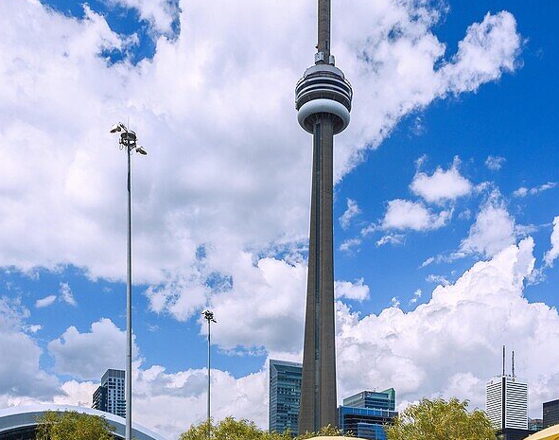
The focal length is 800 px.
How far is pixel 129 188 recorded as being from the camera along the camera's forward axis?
3625 centimetres

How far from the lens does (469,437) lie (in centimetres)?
4047

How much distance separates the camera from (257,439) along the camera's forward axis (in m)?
43.0

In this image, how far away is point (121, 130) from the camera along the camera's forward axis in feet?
118
